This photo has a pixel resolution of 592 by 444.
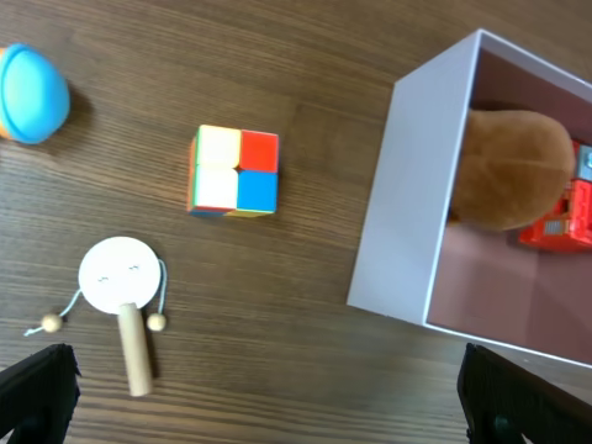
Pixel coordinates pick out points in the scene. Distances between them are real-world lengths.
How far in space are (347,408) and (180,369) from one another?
0.134 m

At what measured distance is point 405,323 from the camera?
1.104 feet

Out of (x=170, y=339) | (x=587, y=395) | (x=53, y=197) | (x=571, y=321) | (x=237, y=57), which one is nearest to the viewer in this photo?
(x=53, y=197)

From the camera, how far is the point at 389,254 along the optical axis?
27.9 centimetres

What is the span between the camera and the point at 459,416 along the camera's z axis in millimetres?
351

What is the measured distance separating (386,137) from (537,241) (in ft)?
0.488

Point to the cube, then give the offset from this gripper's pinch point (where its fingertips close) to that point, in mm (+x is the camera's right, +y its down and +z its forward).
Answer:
(234,170), offset (-30, -65, 148)

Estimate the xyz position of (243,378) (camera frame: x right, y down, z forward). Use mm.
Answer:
(-38, 113, 287)

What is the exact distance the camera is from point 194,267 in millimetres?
279

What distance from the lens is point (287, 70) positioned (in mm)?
313

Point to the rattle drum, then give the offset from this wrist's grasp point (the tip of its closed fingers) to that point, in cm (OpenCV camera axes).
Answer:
(123,290), offset (-10.5, 1.1, 15.8)

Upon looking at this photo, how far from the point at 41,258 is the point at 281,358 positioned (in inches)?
7.07

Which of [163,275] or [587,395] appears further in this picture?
[587,395]

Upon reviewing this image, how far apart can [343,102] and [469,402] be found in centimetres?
27.2

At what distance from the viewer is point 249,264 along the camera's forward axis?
0.963 feet

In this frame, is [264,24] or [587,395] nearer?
[264,24]

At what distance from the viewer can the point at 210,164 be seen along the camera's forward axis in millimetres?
237

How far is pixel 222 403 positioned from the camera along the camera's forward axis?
0.281m

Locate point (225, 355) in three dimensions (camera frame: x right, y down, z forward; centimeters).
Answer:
(-5.1, 9.6, 28.4)
